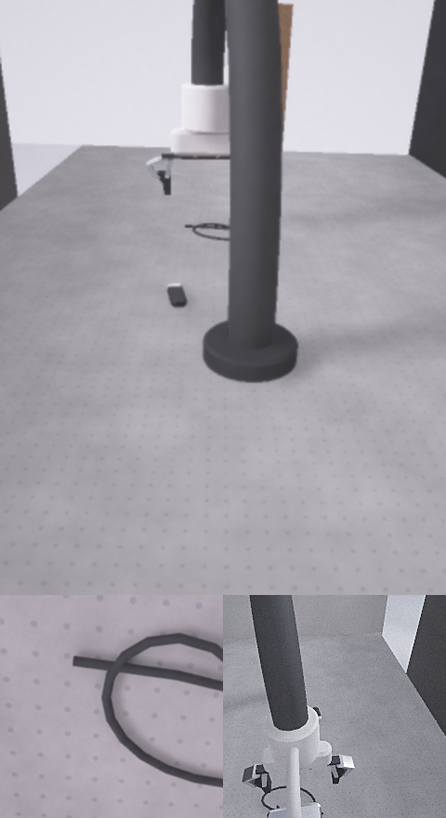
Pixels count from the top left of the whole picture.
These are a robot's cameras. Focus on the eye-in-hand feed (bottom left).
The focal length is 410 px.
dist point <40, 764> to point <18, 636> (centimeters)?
6.4 centimeters
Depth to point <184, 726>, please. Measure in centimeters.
18.3 centimeters
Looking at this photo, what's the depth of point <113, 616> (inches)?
6.3 inches
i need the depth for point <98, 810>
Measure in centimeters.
21.2 centimeters
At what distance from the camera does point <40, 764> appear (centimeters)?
20.0 centimeters
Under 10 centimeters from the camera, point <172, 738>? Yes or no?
no
